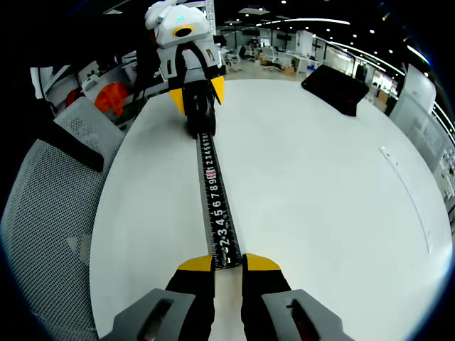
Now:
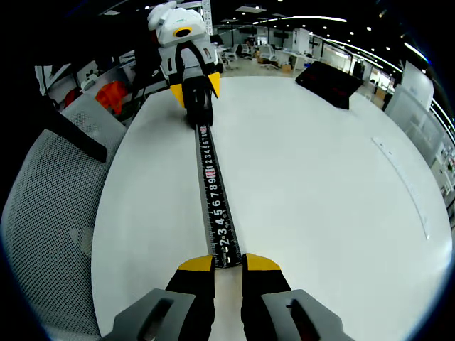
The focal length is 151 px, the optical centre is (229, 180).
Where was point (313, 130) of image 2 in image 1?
[319, 139]
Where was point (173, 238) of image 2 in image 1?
[172, 257]
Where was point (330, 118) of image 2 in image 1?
[336, 126]
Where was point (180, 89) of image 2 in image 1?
[180, 94]
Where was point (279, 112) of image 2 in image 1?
[285, 119]
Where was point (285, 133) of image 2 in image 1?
[291, 143]
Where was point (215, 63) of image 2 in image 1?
[219, 66]
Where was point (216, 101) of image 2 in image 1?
[219, 108]
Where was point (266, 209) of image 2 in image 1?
[271, 229]
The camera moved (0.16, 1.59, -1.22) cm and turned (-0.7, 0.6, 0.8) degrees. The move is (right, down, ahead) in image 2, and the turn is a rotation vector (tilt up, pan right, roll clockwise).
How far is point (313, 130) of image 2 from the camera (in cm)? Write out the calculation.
Match in image 1: (319, 139)
Lens distortion: too large to triangulate
Depth ≈ 24.2 cm
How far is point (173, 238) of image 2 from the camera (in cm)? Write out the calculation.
Match in image 1: (172, 257)
Lens distortion: too large to triangulate
Depth ≈ 14.2 cm
